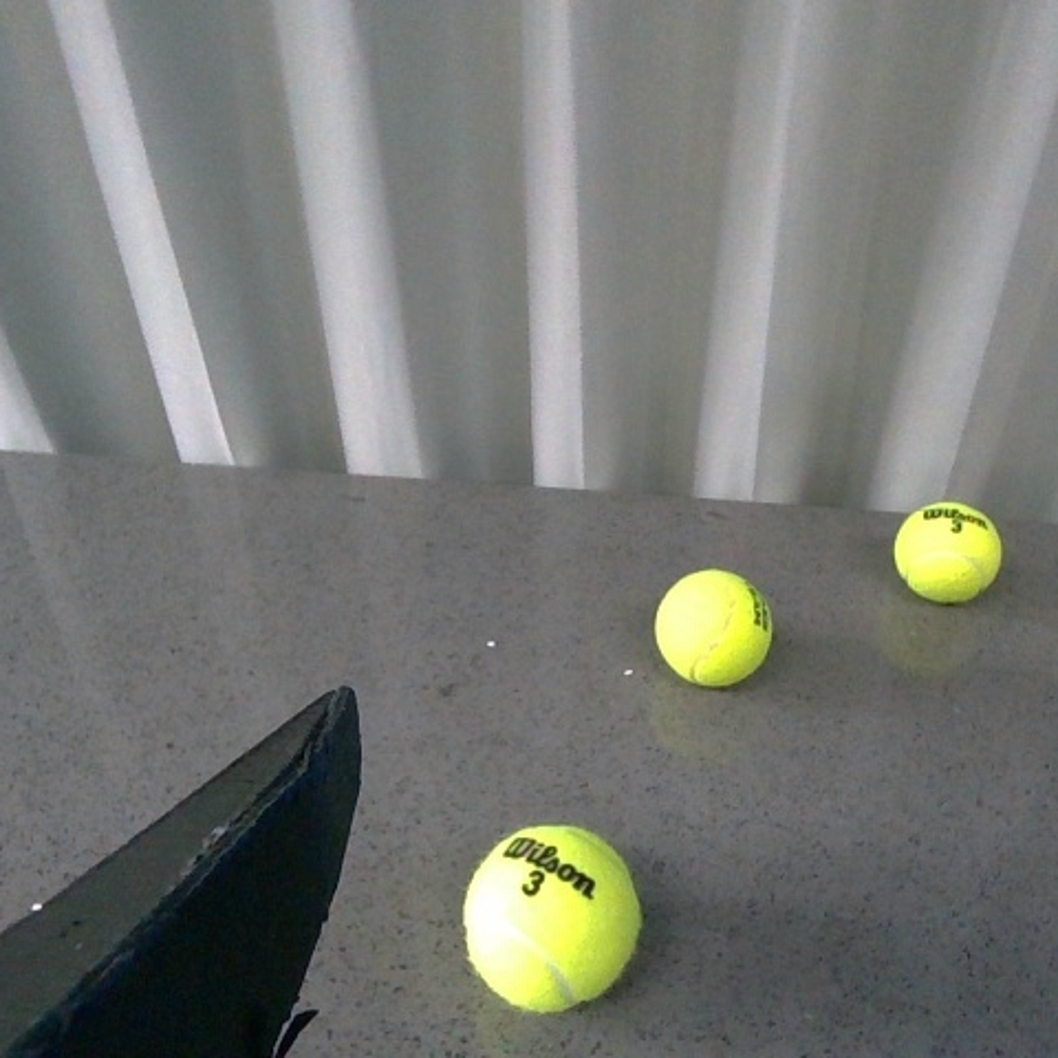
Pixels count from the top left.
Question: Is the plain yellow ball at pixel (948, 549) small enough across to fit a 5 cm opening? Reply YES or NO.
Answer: NO

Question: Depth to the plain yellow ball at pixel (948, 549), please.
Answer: Approximately 57.8 cm

